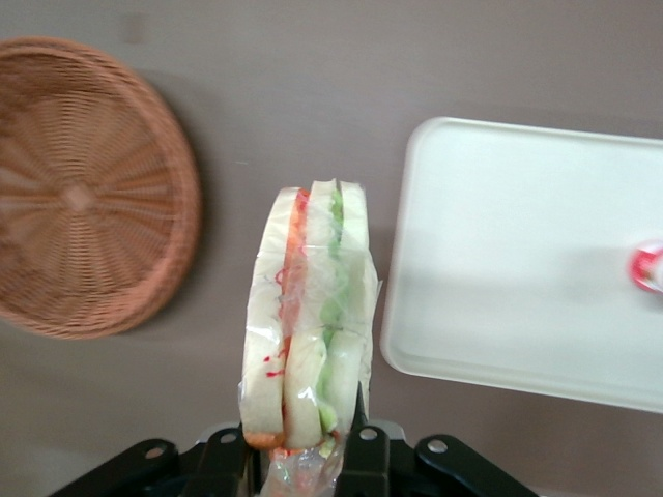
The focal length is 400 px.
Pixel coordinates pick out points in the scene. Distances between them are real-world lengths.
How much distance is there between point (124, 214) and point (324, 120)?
23.6 cm

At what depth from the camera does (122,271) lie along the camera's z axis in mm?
440

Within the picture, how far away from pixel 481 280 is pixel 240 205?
0.867 feet

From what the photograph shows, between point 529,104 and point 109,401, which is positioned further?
point 109,401

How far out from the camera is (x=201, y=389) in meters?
0.473

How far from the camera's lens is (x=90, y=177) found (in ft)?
1.405

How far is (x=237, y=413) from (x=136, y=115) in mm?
351

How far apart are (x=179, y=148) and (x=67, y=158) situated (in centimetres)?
15.4

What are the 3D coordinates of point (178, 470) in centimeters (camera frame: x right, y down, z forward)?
(-4.0, 5.5, 10.1)

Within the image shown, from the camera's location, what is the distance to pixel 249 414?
0.363ft

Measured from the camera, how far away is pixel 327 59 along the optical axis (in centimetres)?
39.8

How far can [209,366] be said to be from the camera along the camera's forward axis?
18.37 inches

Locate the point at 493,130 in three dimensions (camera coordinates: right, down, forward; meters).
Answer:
(0.154, -0.120, 0.389)

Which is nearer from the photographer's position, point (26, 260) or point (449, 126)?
point (449, 126)

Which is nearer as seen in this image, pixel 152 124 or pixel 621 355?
pixel 152 124

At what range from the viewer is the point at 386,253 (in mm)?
422

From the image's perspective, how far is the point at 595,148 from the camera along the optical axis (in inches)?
15.05

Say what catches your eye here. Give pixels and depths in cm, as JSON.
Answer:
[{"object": "sandwich", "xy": [308, 326], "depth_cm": 12.1}]
